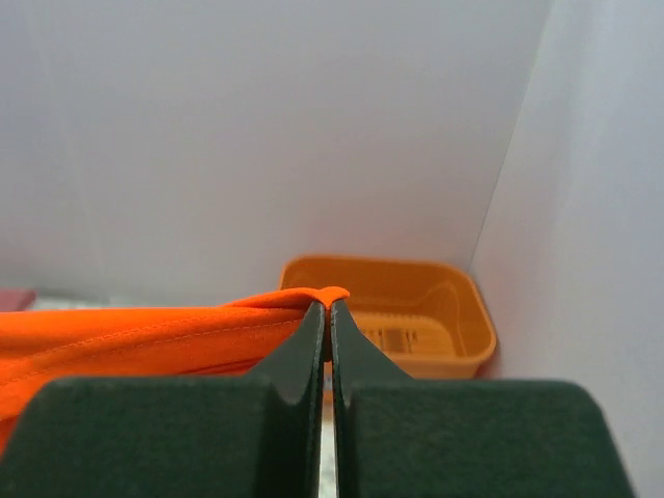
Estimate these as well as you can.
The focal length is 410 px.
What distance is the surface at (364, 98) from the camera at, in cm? Its depth is about 69.5 cm.
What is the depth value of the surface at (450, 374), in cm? Roughly 65.9 cm.
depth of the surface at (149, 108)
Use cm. Maybe 72.5 cm.
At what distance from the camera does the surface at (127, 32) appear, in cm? The camera is 66.1 cm from the surface at (127, 32).
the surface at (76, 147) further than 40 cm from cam yes
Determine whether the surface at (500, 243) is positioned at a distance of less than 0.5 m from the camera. no
